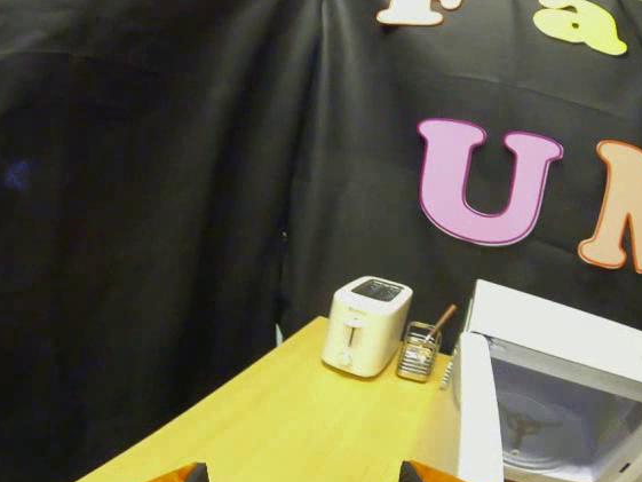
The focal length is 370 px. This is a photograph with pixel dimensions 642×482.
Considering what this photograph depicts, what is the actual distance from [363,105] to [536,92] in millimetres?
431

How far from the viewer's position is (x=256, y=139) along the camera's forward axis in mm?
818

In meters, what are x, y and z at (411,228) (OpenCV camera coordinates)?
(0.216, -0.039, 0.863)

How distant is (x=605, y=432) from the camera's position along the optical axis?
359mm

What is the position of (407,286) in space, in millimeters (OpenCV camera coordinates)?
(213, 122, 868)

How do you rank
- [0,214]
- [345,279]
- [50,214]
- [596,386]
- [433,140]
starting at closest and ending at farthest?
[596,386], [0,214], [50,214], [433,140], [345,279]

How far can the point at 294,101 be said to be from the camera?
2.877 feet

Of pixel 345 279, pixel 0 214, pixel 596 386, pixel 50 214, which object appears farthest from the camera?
pixel 345 279

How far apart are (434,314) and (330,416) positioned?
436 millimetres

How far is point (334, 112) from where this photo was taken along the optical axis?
35.95 inches

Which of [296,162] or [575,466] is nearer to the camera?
[575,466]

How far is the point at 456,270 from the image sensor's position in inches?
32.04

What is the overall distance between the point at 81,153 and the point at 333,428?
24.72 inches

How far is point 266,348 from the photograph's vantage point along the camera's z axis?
973mm

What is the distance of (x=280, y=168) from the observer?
89.6 cm

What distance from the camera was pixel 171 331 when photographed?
26.05 inches

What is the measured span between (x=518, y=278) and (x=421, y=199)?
30.6 cm

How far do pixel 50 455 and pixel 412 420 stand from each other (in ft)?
2.178

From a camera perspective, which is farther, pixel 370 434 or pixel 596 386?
pixel 370 434

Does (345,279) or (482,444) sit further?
(345,279)

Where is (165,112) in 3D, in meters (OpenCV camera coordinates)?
(-0.275, -0.280, 0.594)

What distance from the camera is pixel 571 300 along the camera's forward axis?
662 mm

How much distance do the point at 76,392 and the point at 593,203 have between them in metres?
1.087
